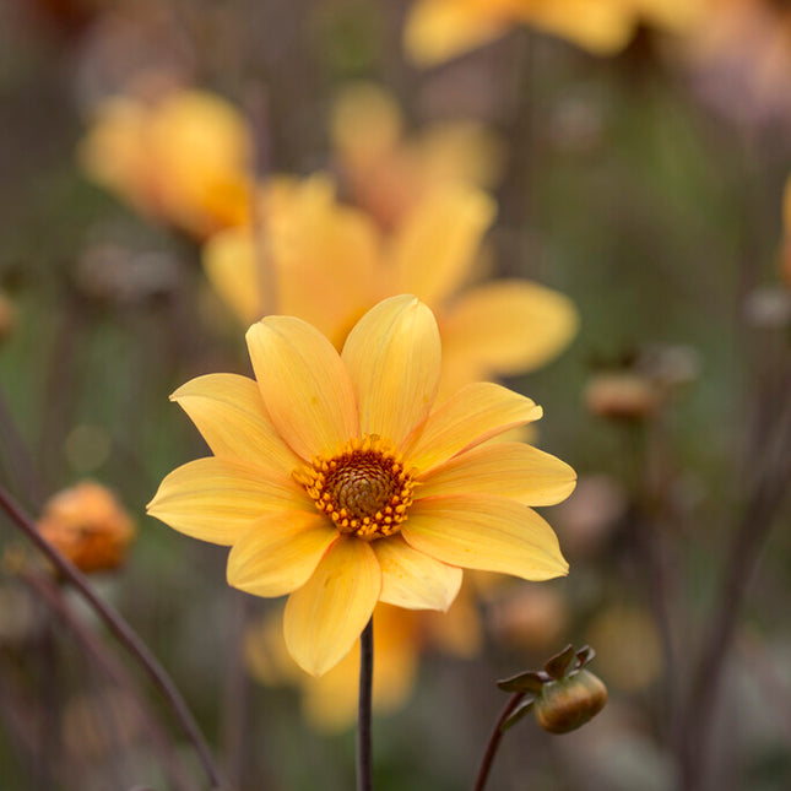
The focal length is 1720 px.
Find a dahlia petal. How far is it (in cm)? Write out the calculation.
Pixel: (486, 536)
Opposite edges: (408, 518), (567, 563)
Apparent span = sqrt((567 - 408)**2 + (563 - 518)**2) = 165 px
Actual span ~ 2.8 cm
Distance = focal length * actual span / apparent span = 1720 * 2.8 / 165 = 29.2 cm
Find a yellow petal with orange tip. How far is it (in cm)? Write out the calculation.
Pixel: (222, 498)
Opposite edges: (146, 507), (304, 492)
Apparent span = sqrt((304 - 146)**2 + (507 - 492)**2) = 159 px
Actual span ~ 2.7 cm
Distance = focal length * actual span / apparent span = 1720 * 2.7 / 159 = 29.2 cm
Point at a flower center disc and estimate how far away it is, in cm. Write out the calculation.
Pixel: (361, 488)
Opposite edges: (303, 467), (408, 507)
Apparent span = sqrt((408 - 303)**2 + (507 - 467)**2) = 112 px
Actual span ~ 2.0 cm
Distance = focal length * actual span / apparent span = 1720 * 2.0 / 112 = 30.7 cm
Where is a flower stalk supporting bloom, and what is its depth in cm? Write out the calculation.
Pixel: (366, 709)
Opposite edges: (363, 790), (372, 618)
Apparent span = sqrt((372 - 363)**2 + (790 - 618)**2) = 172 px
Actual span ~ 2.9 cm
Distance = focal length * actual span / apparent span = 1720 * 2.9 / 172 = 29.0 cm
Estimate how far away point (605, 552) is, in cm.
44.3
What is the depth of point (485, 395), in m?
0.304
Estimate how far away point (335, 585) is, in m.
0.290
